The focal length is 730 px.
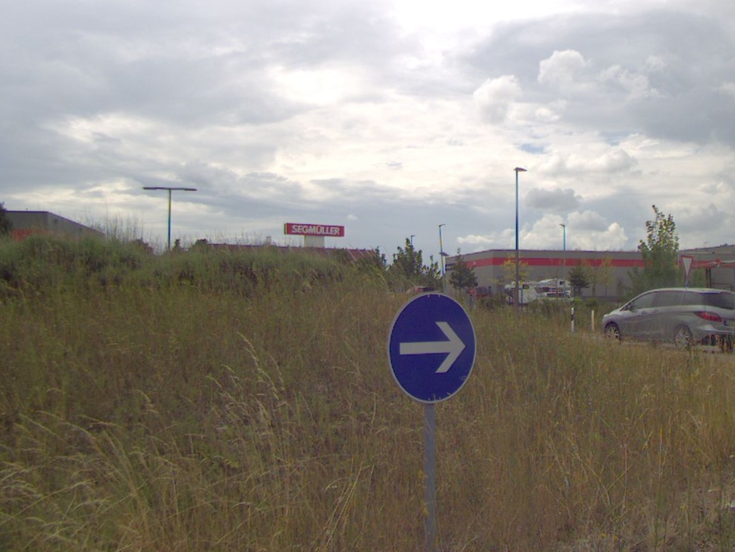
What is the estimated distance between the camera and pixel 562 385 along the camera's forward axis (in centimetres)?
822

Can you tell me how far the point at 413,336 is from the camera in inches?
159

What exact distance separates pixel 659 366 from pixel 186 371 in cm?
715

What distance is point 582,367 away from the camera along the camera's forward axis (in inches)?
347

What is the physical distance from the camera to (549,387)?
7.36 metres

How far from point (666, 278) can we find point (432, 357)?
39.5 m

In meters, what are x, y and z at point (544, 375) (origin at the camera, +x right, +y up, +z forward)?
(1.89, -1.02, 7.63)

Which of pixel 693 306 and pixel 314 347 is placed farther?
pixel 693 306

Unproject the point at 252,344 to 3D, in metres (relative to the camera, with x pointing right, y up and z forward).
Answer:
(-1.04, -0.60, 6.75)

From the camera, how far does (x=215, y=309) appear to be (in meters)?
8.04

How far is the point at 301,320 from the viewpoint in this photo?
8254mm

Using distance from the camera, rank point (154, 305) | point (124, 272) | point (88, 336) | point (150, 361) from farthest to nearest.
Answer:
point (124, 272) > point (154, 305) > point (88, 336) > point (150, 361)

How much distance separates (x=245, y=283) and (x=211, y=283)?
2.93 ft

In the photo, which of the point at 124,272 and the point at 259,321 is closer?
the point at 259,321

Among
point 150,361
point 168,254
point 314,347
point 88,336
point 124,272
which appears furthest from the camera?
point 168,254

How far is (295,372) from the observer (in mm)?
6617

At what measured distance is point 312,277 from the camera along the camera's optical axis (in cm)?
1165

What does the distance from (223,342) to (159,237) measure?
220 inches

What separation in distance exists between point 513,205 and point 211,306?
24943 mm

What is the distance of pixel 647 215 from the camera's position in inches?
1663

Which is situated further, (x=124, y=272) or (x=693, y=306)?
(x=693, y=306)

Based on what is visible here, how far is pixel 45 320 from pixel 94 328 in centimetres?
86

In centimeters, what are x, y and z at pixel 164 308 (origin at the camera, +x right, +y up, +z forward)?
(-209, -32, 772)
